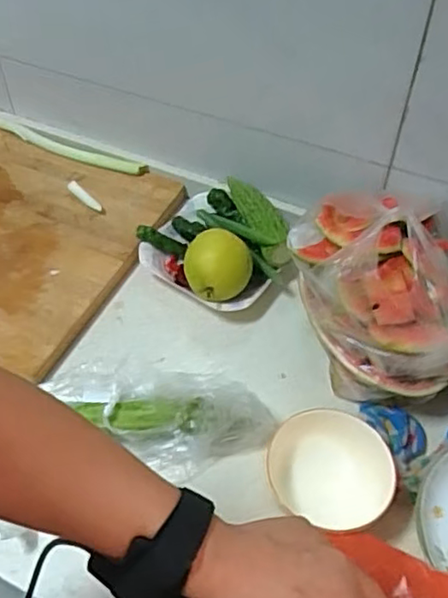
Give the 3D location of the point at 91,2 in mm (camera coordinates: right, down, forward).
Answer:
(-256, -573, 1167)

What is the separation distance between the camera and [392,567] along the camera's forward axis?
532mm

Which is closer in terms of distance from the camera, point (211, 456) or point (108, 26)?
point (211, 456)

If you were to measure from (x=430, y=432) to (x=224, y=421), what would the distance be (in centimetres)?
23.2

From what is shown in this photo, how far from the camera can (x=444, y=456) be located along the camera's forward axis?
625 millimetres

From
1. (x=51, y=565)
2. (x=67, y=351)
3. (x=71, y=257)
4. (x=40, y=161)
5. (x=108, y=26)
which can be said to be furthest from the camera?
(x=108, y=26)

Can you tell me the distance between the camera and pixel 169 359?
0.736 m

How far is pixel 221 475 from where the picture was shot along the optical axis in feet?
2.192

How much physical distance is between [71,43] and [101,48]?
8.9 cm

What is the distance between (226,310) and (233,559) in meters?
0.417

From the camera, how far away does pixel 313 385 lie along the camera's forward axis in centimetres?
72.8

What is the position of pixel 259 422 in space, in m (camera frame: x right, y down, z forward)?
(0.036, 0.125, 0.640)

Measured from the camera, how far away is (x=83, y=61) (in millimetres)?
1364

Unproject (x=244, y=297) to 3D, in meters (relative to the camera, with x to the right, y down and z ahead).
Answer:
(0.025, -0.003, 0.765)

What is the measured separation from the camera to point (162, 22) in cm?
119.2

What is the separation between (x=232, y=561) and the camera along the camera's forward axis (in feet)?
1.191

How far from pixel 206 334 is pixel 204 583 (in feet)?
1.327

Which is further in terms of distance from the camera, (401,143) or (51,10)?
(51,10)

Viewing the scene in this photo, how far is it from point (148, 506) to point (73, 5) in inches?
41.91

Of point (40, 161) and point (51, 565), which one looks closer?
point (51, 565)

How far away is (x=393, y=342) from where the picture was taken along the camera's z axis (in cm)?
61.4

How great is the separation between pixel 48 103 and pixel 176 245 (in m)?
0.347

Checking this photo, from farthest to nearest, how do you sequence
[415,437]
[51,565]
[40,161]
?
[40,161] → [415,437] → [51,565]
